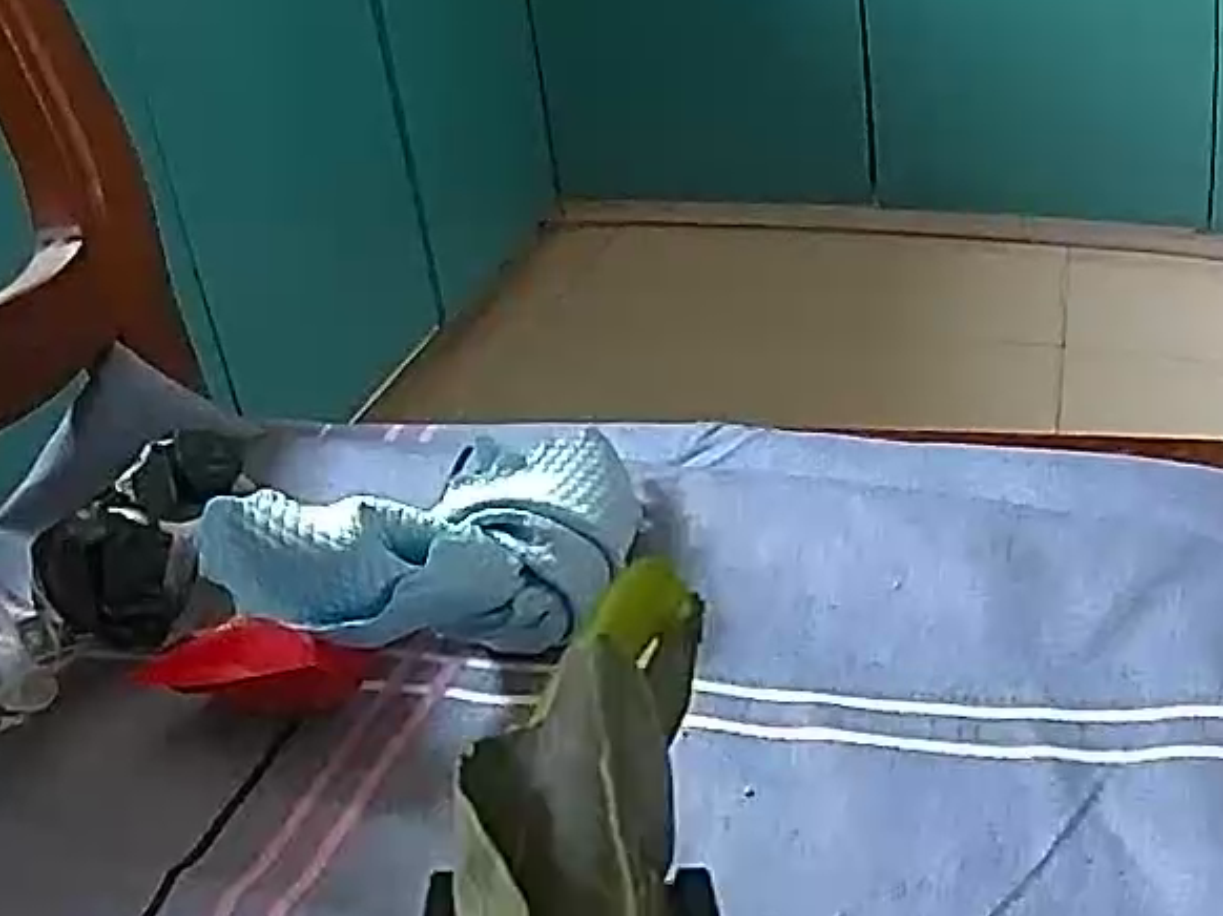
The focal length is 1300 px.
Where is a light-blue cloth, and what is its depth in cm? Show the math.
Location: (520, 545)
Endpoints: (218, 583), (635, 531)
Size in pixels = √((635 - 218)² + (583 - 531)²) = 420 px
Real size ≈ 11.3 cm
Distance = focal length × real size / size in pixels = 1300 × 11.3 / 420 = 35.0 cm
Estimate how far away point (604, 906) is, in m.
0.112
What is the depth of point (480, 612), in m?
0.333
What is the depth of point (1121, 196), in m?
1.394
